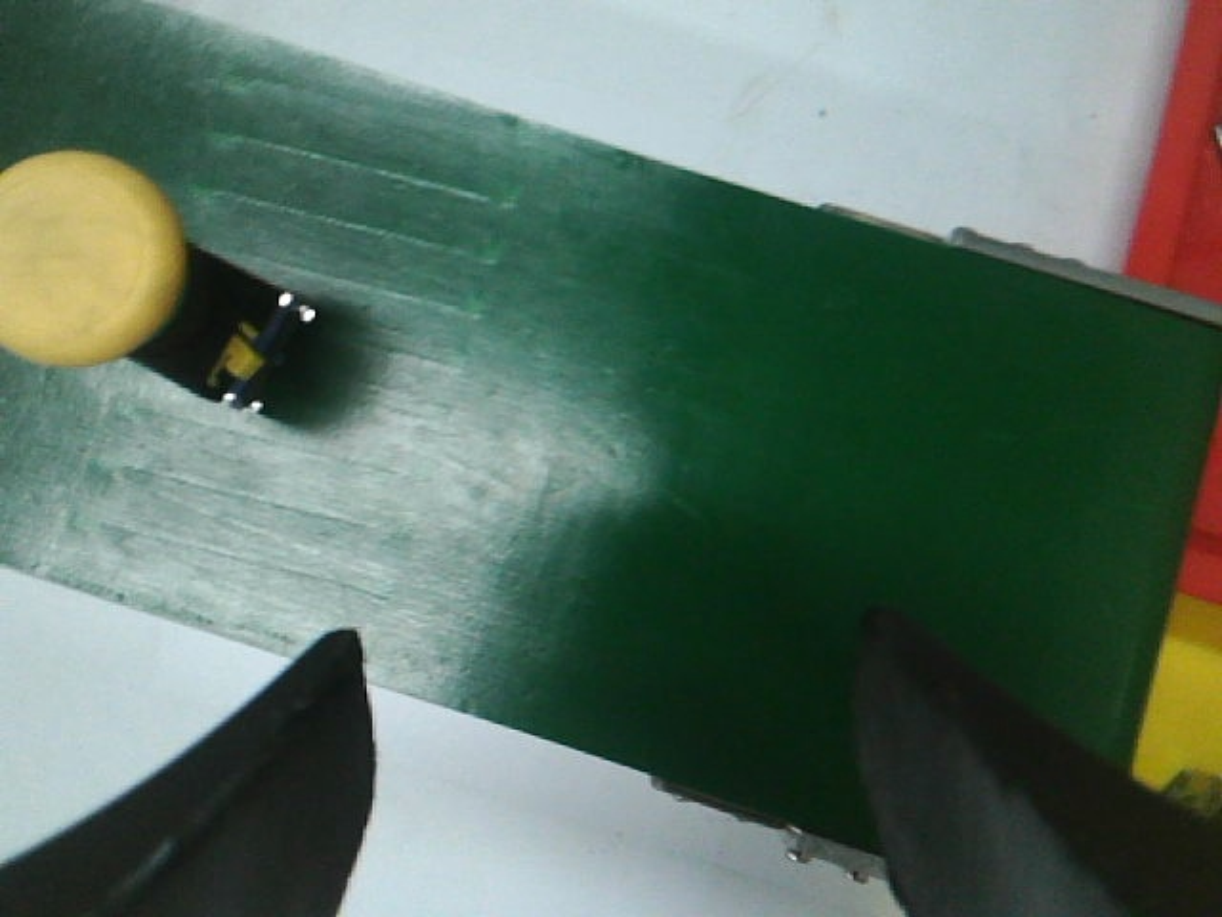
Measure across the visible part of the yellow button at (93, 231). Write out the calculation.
Real span ≈ 3.1 cm
Edge pixels: (93, 153), (93, 363)
Span in pixels = 363 - 153 = 210 px
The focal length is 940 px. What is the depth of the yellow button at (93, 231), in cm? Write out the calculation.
Depth = focal length · real span / span in pixels = 940 · 3.1 / 210 = 13.9 cm
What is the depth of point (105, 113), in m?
0.237
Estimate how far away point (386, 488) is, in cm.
23.0
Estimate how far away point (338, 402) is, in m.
0.231
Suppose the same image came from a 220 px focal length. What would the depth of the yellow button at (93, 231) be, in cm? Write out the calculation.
Depth = focal length · real span / span in pixels = 220 · 3.1 / 210 = 3.2 cm
